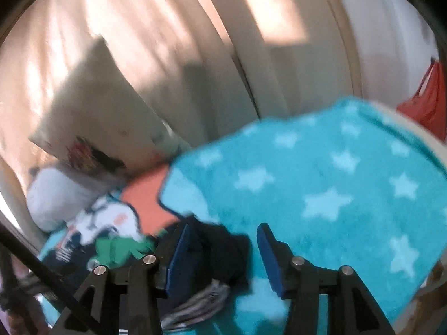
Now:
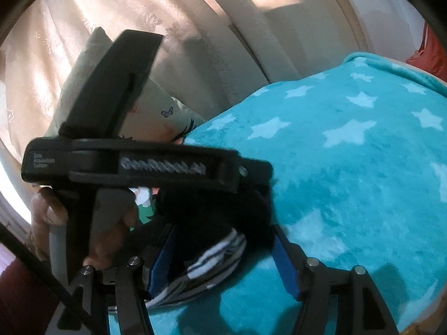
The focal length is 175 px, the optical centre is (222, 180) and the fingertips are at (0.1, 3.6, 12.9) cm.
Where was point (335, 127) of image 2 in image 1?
[316, 191]
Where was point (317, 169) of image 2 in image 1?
[293, 237]
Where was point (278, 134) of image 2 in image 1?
[264, 188]
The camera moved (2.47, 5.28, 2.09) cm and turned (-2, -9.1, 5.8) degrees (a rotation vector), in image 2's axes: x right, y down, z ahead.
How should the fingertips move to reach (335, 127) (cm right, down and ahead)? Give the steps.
In image 1: (316, 191)
Lens distortion: too large to triangulate
Depth by eye ≈ 15.1 cm
Right of the camera ≈ 12.1 cm
Down from the camera ≈ -5.7 cm
From the fingertips = (right, down, depth) − fingertips = (12.1, -5.7, 15.1) − (0.1, 3.6, 12.9) = (12.0, -9.3, 2.2) cm
Between the fingers? no
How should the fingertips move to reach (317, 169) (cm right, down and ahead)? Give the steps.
In image 1: (293, 237)
Lens distortion: too large to triangulate
Depth by eye ≈ 13.0 cm
Right of the camera ≈ 7.9 cm
Down from the camera ≈ -0.9 cm
From the fingertips = (right, down, depth) − fingertips = (7.9, -0.9, 13.0) − (0.1, 3.6, 12.9) = (7.8, -4.5, 0.1) cm
Between the fingers? no
